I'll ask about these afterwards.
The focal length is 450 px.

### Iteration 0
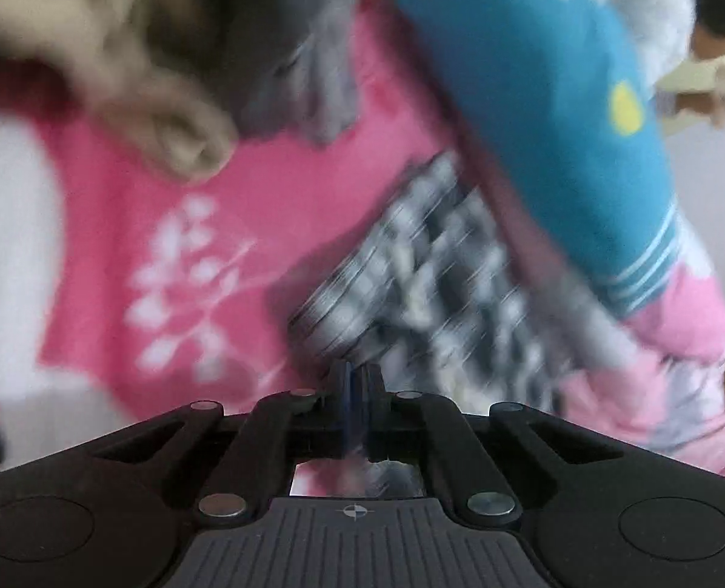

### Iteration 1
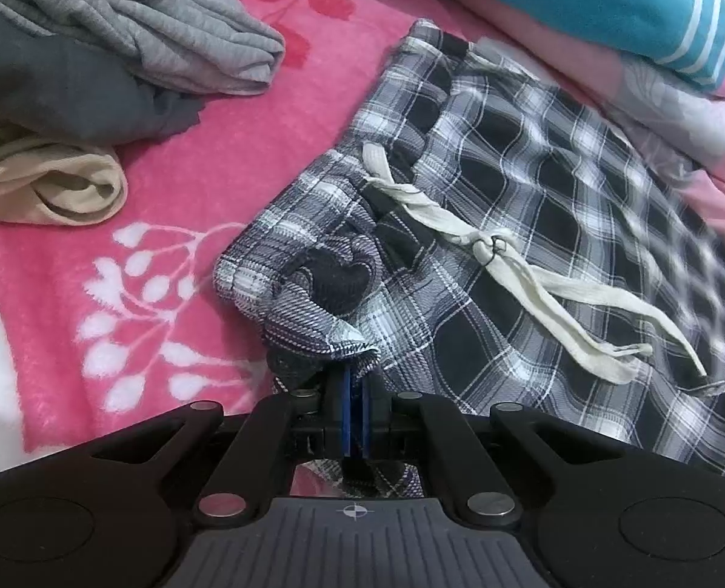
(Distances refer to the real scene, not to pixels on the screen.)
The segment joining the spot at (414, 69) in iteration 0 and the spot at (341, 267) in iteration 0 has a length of 351mm.
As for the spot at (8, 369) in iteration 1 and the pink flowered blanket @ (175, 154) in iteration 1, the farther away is the pink flowered blanket @ (175, 154) in iteration 1.
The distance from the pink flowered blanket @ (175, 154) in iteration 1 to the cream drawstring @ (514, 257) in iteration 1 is 190mm.
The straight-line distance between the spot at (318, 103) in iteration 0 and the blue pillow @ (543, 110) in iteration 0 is 258mm.
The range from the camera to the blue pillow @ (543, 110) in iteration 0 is 392mm.
